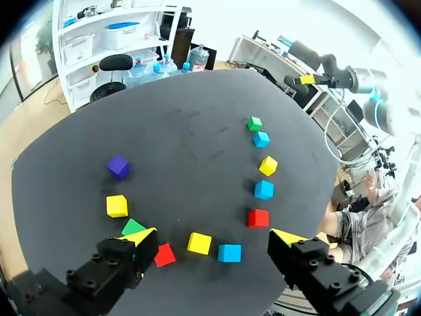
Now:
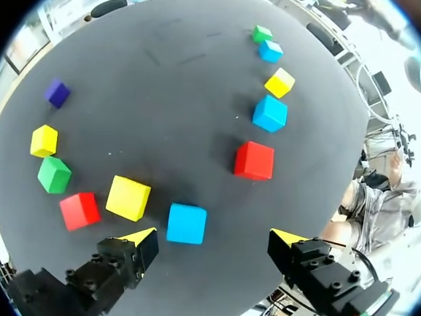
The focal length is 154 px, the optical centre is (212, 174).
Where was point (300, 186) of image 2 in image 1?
[285, 227]
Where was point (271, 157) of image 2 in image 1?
[267, 215]
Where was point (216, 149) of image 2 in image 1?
[237, 215]
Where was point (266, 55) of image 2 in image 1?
[259, 144]
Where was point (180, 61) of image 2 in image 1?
[208, 157]
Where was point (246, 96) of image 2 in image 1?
[249, 178]
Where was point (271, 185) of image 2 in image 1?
[268, 229]
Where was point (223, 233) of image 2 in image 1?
[246, 259]
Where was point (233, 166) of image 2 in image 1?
[247, 222]
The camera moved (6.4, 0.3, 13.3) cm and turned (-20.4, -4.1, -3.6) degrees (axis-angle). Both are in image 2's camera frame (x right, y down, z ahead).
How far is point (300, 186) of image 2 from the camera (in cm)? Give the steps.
Same point in image 1: (285, 227)
Lens distortion: too large to triangulate
Depth by eye ≈ 18.5 cm
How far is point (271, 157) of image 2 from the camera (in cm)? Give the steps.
Same point in image 1: (267, 215)
Lens distortion: small
Without the rotation = (267, 215) rotated by (20.4, 4.1, 3.6) degrees = (277, 163)
Parallax in x = 277 − 271 = 6 px, too small to triangulate
Depth by eye ≈ 14.3 cm
